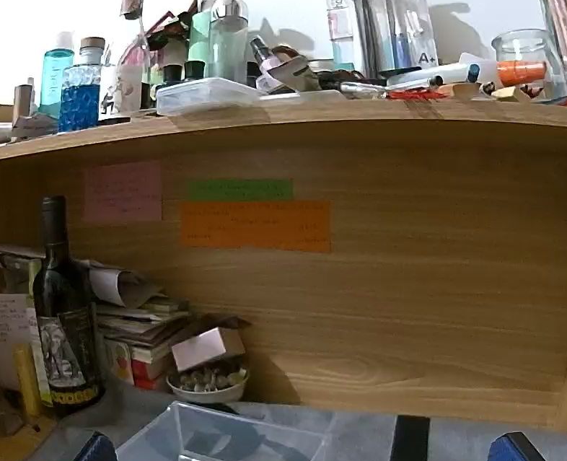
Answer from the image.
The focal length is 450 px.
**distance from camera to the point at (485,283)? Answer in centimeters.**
49.5 centimeters

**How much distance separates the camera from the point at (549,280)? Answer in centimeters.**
46.7 centimeters

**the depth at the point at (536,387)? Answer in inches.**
18.8 inches

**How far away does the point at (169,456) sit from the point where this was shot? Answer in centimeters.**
38.8 centimeters

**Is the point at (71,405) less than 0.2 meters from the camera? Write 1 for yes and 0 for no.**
0

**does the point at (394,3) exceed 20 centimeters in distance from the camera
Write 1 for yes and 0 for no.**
1

